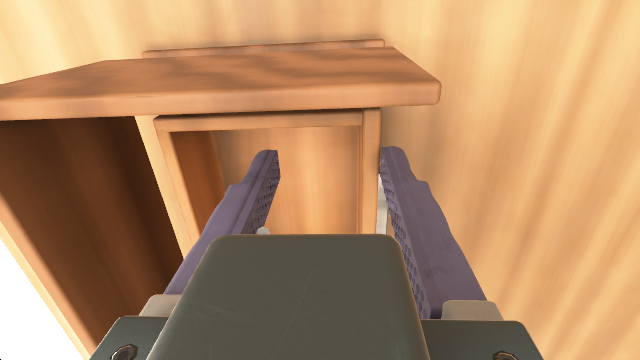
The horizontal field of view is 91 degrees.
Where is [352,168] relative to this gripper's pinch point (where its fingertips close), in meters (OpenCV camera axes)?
(0.021, 0.000, 0.079)

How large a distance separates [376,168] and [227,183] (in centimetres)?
14.2

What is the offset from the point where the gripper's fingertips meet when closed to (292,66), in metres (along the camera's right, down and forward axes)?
(-0.017, -0.040, -0.032)

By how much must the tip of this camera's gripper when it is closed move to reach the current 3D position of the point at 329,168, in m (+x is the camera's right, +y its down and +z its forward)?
(0.002, 0.000, 0.080)

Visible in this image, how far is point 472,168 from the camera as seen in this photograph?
0.901 ft

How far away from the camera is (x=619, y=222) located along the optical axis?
11.55 inches

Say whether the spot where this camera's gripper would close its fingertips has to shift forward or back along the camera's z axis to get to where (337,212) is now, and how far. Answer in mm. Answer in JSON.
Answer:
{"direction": "forward", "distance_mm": 100}

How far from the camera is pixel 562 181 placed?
276mm

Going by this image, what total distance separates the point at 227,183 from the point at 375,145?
0.15 meters

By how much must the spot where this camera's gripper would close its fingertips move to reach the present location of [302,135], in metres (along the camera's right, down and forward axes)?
(-0.018, -0.024, 0.068)

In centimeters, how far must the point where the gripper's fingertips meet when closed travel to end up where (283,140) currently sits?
8.0

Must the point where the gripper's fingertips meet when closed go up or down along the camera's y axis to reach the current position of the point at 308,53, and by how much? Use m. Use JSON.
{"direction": "up", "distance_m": 0.060}

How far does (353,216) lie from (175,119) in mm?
161

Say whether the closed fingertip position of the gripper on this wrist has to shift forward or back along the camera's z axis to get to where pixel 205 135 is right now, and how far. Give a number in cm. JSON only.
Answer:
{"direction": "forward", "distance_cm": 4.6}

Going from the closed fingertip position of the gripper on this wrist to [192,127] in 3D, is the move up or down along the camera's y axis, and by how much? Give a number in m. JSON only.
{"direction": "up", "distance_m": 0.018}

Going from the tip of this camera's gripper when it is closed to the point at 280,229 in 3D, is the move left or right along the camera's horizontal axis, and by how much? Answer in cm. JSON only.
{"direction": "left", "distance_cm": 4.0}

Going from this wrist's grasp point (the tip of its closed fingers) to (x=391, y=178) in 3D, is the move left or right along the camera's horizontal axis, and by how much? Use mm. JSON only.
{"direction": "right", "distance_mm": 25}

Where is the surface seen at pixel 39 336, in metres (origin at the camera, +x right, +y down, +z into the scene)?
(-1.576, 0.879, 1.762)

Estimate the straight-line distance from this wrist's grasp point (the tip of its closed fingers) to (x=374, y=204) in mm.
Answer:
36

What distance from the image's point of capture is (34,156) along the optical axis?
14.3 centimetres
